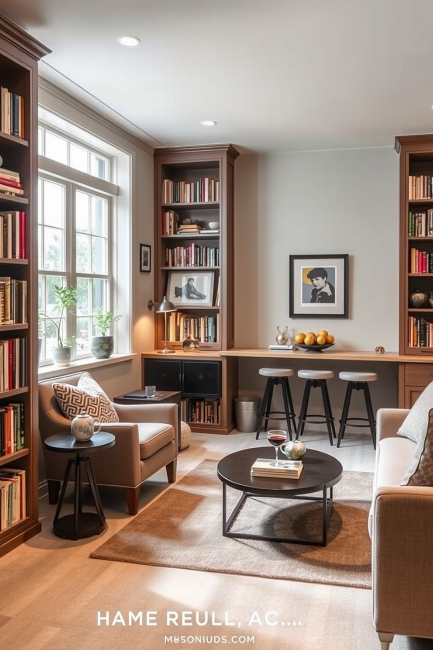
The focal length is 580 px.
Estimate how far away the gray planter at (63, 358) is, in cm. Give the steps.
Opposite edges: (62, 346), (62, 367)
Actual size ≈ 14.7 cm
Size in the image = 367 − 346 = 21 px
Distance = focal length × actual size / size in the image = 580 × 14.7 / 21 = 406.0 cm
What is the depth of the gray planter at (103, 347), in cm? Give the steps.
Opposite edges: (102, 335), (102, 359)
Actual size ≈ 19.6 cm
Size in the image = 359 − 335 = 24 px
Distance = focal length × actual size / size in the image = 580 × 19.6 / 24 = 473.7 cm
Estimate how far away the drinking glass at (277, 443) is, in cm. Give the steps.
Opposite edges: (276, 429), (276, 466)
Actual size ≈ 20.2 cm
Size in the image = 466 − 429 = 37 px
Distance = focal length × actual size / size in the image = 580 × 20.2 / 37 = 316.6 cm
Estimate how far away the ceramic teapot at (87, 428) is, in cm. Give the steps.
Opposite edges: (70, 427), (101, 427)
Actual size ≈ 16.9 cm
Size in the image = 101 − 70 = 31 px
Distance = focal length × actual size / size in the image = 580 × 16.9 / 31 = 316.2 cm
